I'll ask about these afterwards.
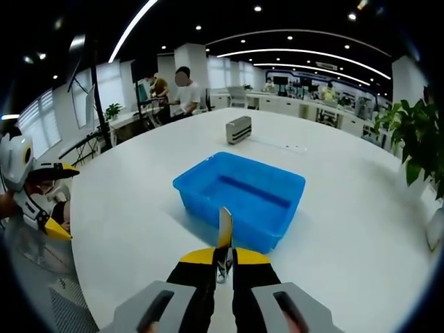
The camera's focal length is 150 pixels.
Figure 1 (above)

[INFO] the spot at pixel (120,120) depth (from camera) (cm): 165
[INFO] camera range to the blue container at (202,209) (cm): 20
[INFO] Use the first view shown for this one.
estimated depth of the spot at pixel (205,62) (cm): 322
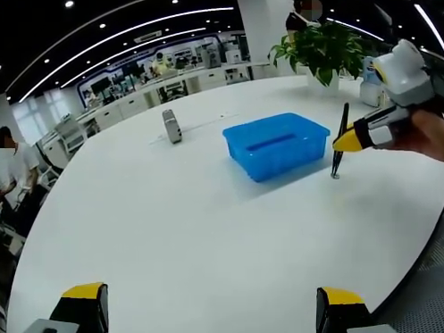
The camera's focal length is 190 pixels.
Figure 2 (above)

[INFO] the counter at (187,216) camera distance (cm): 26
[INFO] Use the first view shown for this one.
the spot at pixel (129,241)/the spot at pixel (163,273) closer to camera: spot at pixel (163,273)
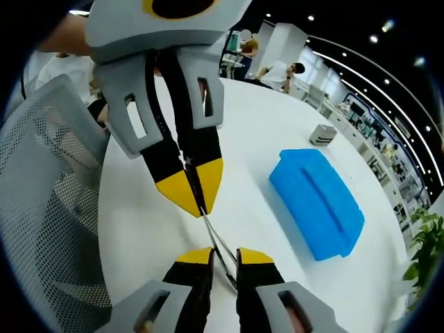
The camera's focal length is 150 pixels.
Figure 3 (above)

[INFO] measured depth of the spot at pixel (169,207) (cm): 15
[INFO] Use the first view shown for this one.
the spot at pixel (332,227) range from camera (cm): 18
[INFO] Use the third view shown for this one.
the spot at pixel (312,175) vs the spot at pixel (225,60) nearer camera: spot at pixel (312,175)
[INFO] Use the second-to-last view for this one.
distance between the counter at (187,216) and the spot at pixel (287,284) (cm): 17
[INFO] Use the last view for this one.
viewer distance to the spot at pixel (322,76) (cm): 366
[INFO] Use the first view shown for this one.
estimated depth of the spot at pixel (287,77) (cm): 373
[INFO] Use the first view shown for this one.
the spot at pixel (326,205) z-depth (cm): 21
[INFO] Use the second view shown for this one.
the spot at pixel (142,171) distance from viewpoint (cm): 40
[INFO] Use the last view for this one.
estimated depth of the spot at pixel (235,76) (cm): 203
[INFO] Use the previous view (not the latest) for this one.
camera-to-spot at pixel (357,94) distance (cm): 68
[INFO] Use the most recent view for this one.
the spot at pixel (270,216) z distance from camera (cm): 18
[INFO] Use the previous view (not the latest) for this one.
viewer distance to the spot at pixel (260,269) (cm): 17
